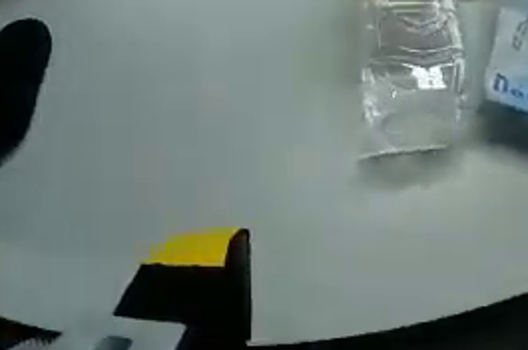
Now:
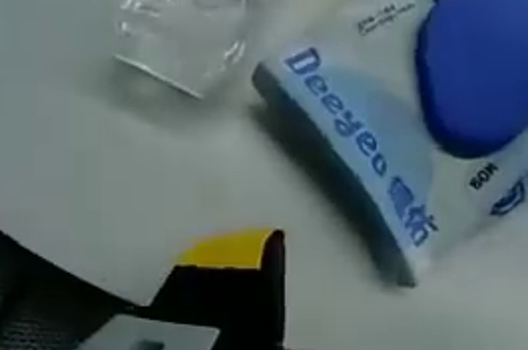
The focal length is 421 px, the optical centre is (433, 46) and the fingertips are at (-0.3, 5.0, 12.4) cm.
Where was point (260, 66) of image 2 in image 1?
[483, 101]
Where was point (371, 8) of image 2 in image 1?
[511, 30]
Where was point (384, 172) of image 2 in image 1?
out of view
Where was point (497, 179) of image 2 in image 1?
out of view
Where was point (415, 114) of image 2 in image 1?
out of view
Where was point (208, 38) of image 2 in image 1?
[444, 102]
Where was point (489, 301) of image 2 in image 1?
out of view
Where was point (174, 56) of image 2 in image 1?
[422, 128]
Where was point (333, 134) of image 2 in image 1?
out of view
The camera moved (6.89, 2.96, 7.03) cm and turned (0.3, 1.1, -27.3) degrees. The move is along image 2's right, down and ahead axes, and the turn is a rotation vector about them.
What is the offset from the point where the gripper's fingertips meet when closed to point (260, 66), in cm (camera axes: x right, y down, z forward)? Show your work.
Same point in image 1: (483, 101)
Lens distortion: noticeable, but triangulation still works here
With the camera's turn undone = (483, 101) rotated by (-0.3, -1.1, 27.3) degrees = (444, 118)
Disparity in x = 444 - 260 = 184 px
Pixels from centre = 444 - 433 = 11 px
Depth = (focal length * move right - pixels from centre * move ahead) / disparity = (421 * 6.89 - 11 * 7.03) / 184 = (2900.69 - 77.33) / 184 = 2823.36 / 184 = 15.3 cm
Right of the camera ~ -6.7 cm
Down from the camera ~ 0.8 cm
From the fingertips = (right, down, depth) - fingertips = (-6.7, 0.8, 15.3) - (-0.3, 5.0, 12.4) = (-6.4, -4.2, 2.9) cm
Between the fingers? no
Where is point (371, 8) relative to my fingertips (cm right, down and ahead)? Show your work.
Same point in image 1: (511, 30)
Lens distortion: small
With the camera's turn undone = (511, 30) rotated by (-0.3, -1.1, 27.3) degrees = (501, 68)
Disparity in x = 501 - 371 = 130 px
Pixels from centre = 501 - 433 = 68 px
Depth = (focal length * move right - pixels from centre * move ahead) / disparity = (421 * 6.89 - 68 * 7.03) / 130 = (2900.69 - 478.04) / 130 = 2422.65 / 130 = 18.6 cm
Right of the camera = (x - centre x) * depth / focal length = (371 - 433) * 18.6 / 421 = -2.7 cm
Down from the camera = (y - centre y) * depth / focal length = (8 - 46) * 18.6 / 421 = -1.7 cm
From the fingertips = (right, down, depth) - fingertips = (-2.7, -1.7, 18.6) - (-0.3, 5.0, 12.4) = (-2.4, -6.7, 6.2) cm
Between the fingers? no
